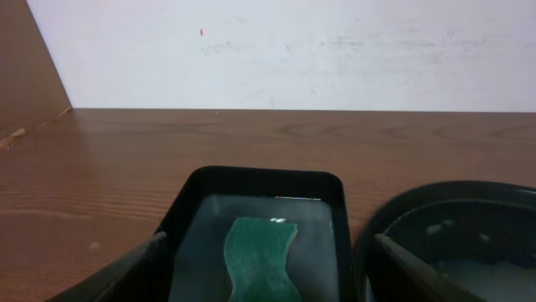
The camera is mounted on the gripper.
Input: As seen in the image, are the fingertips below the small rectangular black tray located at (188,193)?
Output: Yes
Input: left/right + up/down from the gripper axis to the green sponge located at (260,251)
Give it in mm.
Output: Left: 8 mm, then down: 123 mm
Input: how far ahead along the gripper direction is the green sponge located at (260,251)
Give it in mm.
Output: 116 mm
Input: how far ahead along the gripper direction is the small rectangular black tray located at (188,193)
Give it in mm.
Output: 202 mm
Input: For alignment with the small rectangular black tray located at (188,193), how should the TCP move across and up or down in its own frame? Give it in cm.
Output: Left: 9.8 cm, then down: 11.8 cm
